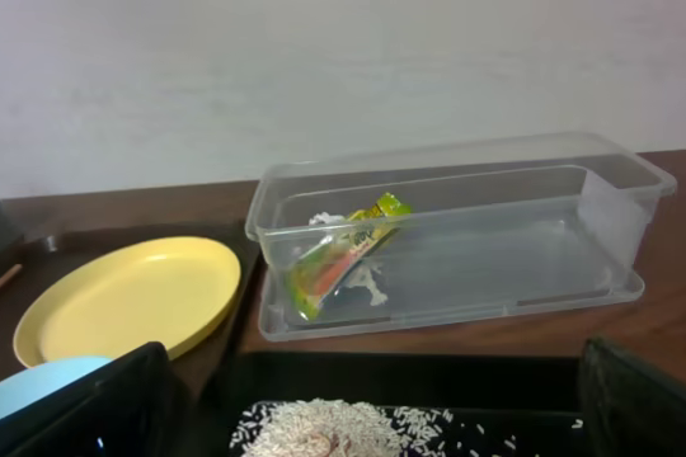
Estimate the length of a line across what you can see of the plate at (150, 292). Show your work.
Actual size: about 18.3 cm
Edge pixels: (30, 306), (232, 293)
Apparent size = sqrt((232 - 30)^2 + (306 - 293)^2) = 202 px
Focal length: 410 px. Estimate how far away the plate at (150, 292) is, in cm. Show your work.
Distance from the camera = focal length * actual size / apparent size = 410 * 18.3 / 202 = 37.1 cm
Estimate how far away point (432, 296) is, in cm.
35.6
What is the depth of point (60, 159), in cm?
61.3
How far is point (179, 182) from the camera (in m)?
0.628
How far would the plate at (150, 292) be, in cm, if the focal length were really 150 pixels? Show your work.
Distance from the camera = focal length * actual size / apparent size = 150 * 18.3 / 202 = 13.6 cm
